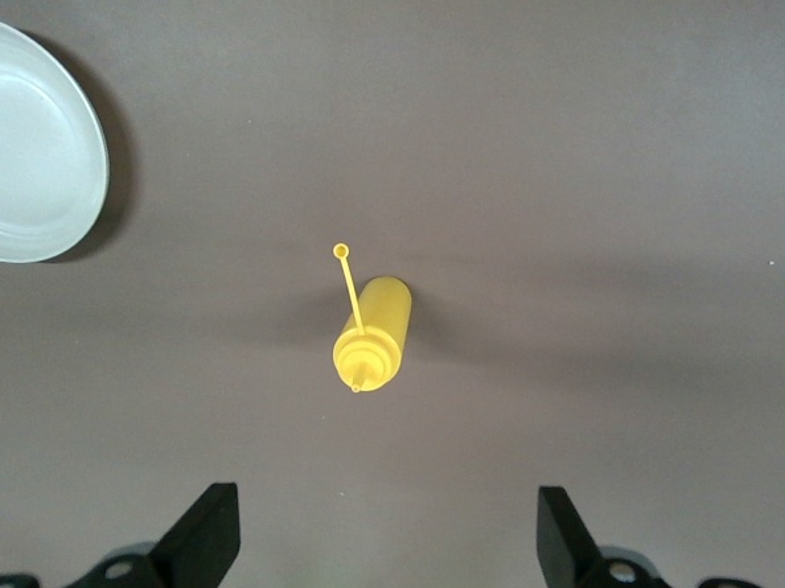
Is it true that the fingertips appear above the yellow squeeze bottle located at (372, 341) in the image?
No.
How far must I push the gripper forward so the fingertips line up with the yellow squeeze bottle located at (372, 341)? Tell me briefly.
Roughly 18.7 centimetres.
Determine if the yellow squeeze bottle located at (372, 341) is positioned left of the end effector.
yes
